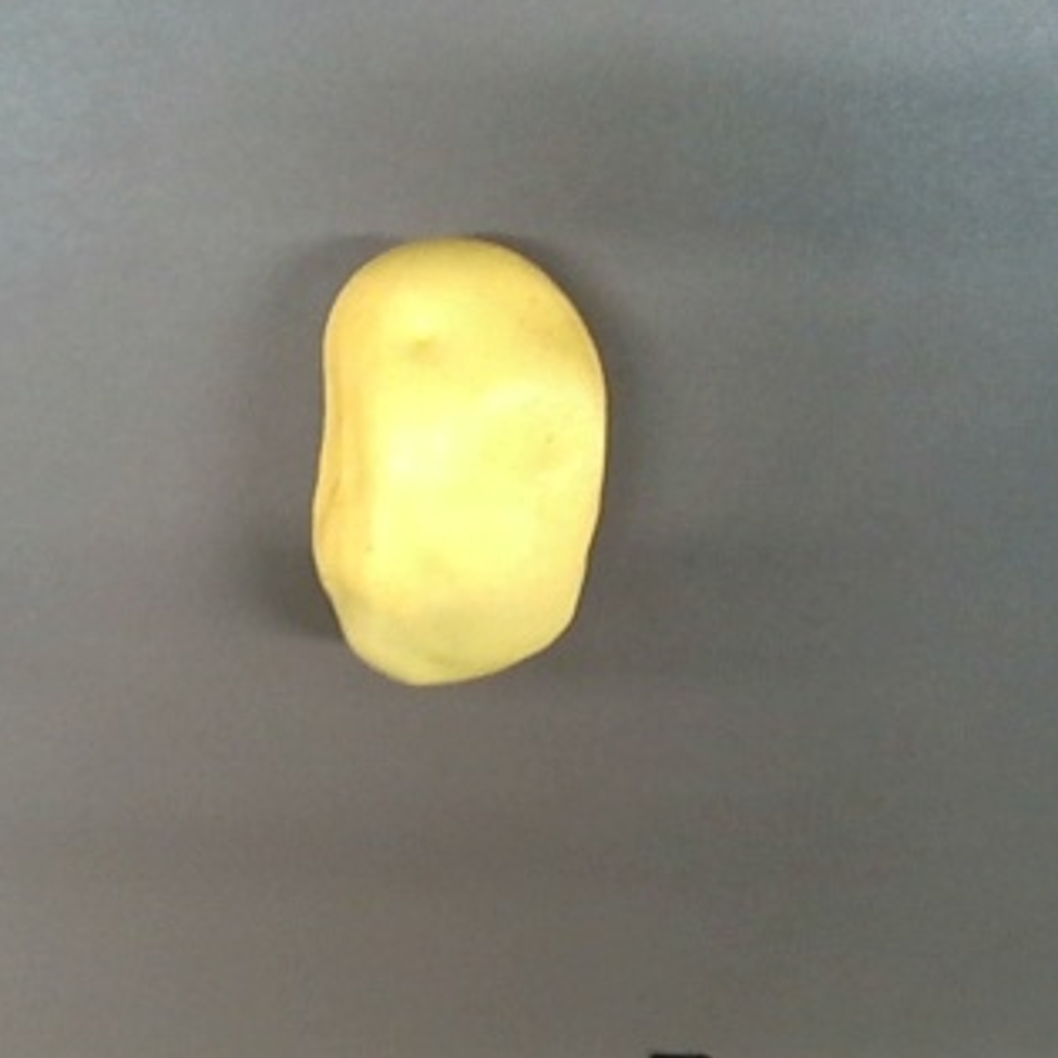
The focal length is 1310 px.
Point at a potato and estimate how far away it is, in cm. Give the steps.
Position in the image: (458, 488)
Endpoints: (446, 678), (474, 239)
Size in the image = √((474 − 446)² + (678 − 239)²) = 440 px
True size ≈ 8.7 cm
Depth = focal length × true size / size in the image = 1310 × 8.7 / 440 = 25.9 cm
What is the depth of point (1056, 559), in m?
0.303
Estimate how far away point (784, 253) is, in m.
0.277
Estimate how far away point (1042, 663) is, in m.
0.313
